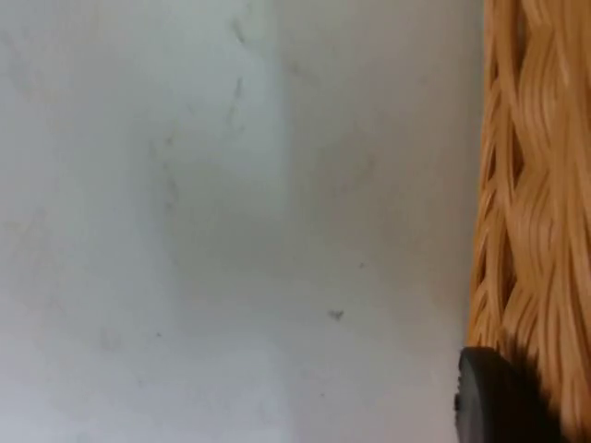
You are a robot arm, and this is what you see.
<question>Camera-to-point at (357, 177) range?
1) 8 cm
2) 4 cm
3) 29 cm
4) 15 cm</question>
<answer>4) 15 cm</answer>
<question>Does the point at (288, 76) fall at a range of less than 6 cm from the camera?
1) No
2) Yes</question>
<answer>1) No</answer>
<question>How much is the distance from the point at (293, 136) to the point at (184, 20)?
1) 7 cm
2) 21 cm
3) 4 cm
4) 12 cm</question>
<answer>3) 4 cm</answer>
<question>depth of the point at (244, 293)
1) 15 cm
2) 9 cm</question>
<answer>1) 15 cm</answer>
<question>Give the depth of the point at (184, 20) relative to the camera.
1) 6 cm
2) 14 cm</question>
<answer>2) 14 cm</answer>
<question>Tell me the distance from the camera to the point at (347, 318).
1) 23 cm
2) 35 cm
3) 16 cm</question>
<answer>3) 16 cm</answer>
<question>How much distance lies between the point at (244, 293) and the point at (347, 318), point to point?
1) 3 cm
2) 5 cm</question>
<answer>1) 3 cm</answer>
